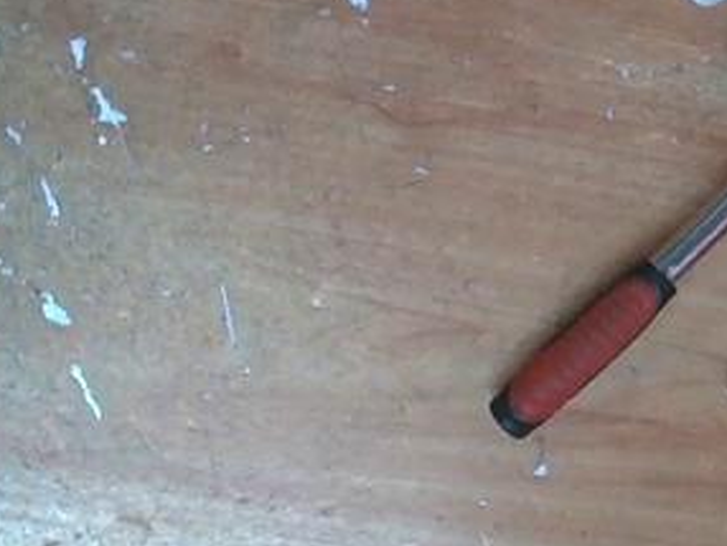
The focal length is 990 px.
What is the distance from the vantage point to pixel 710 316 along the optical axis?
12.28 inches

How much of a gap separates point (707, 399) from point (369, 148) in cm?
13.4

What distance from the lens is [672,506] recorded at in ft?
1.048

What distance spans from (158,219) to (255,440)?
0.076 m

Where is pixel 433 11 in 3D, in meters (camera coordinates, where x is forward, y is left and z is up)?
(0.304, -0.022, 0.082)

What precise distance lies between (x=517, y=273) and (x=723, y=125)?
0.080 m

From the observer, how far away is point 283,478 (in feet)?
1.057

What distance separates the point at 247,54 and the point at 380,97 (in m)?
0.044

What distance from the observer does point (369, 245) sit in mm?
313

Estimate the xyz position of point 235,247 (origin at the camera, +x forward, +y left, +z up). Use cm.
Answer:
(31.4, 4.0, 0.9)

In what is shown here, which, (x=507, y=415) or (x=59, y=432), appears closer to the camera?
(x=507, y=415)

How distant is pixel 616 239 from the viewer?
0.310 m

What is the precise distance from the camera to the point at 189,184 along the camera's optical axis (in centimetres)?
31.2

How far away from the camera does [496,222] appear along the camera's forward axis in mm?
311

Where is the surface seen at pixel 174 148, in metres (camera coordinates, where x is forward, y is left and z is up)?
(0.311, 0.059, 0.040)

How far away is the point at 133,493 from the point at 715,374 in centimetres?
18.9

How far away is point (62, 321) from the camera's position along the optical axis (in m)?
0.318

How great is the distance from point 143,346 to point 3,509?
69 mm

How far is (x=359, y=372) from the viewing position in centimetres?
31.7
